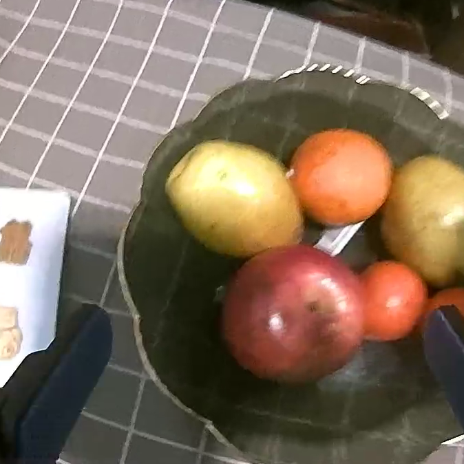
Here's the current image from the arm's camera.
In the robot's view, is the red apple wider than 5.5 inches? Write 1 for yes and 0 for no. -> 0
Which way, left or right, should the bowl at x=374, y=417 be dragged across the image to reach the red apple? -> left
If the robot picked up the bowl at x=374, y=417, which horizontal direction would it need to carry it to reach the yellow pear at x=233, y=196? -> left
